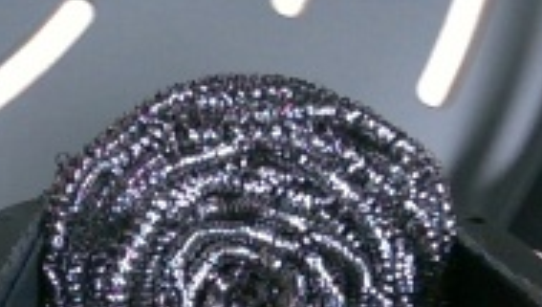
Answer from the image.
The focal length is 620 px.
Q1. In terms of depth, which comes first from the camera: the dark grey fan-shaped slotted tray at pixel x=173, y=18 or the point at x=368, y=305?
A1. point at x=368, y=305

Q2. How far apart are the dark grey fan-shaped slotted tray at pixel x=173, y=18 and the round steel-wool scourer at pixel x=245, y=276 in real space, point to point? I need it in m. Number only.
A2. 0.09

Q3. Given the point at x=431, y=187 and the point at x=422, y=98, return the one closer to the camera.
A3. point at x=431, y=187

